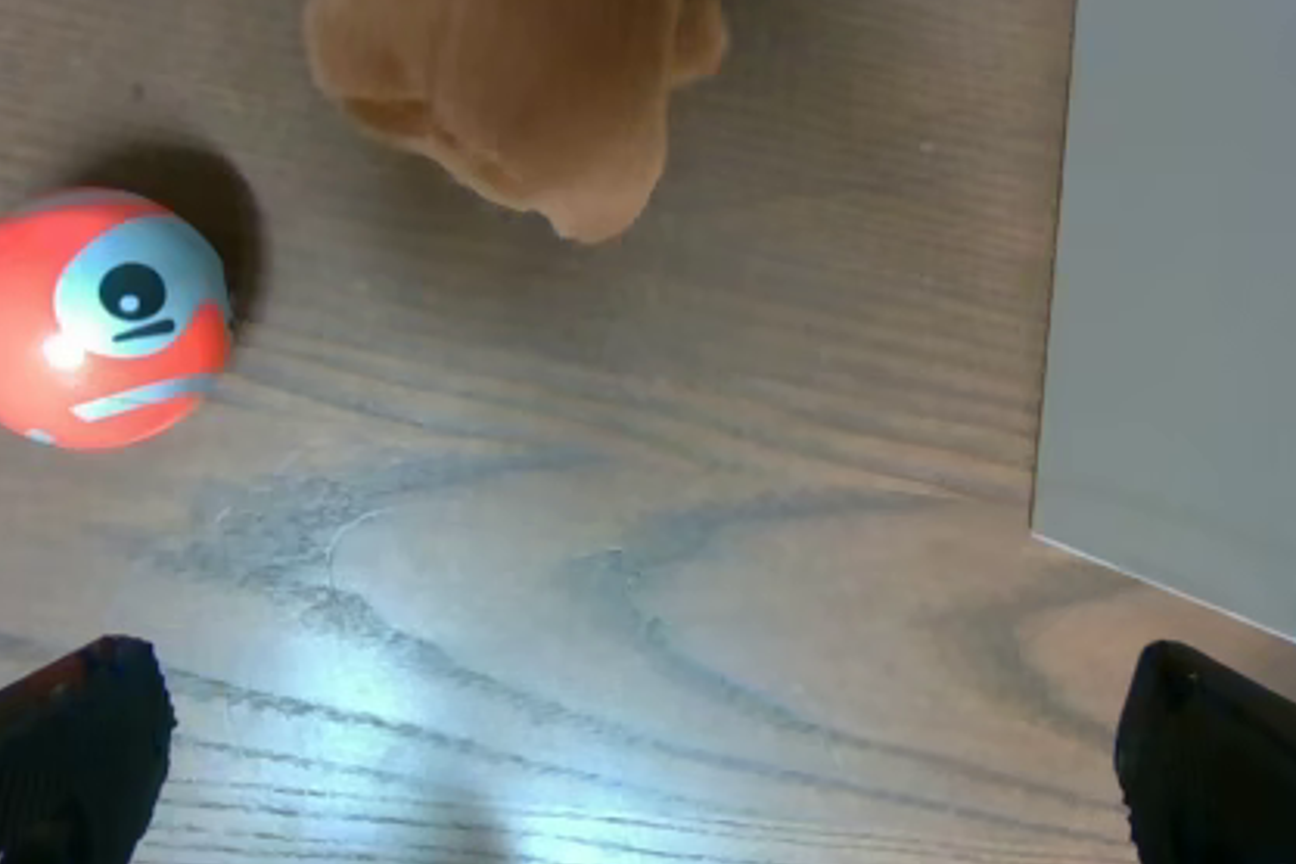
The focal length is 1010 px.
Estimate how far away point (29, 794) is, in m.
0.081
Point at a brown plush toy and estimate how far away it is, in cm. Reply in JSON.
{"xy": [514, 20], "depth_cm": 20.0}
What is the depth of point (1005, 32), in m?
0.292
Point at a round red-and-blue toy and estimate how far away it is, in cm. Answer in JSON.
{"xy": [85, 315], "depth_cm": 20.7}
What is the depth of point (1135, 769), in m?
0.091
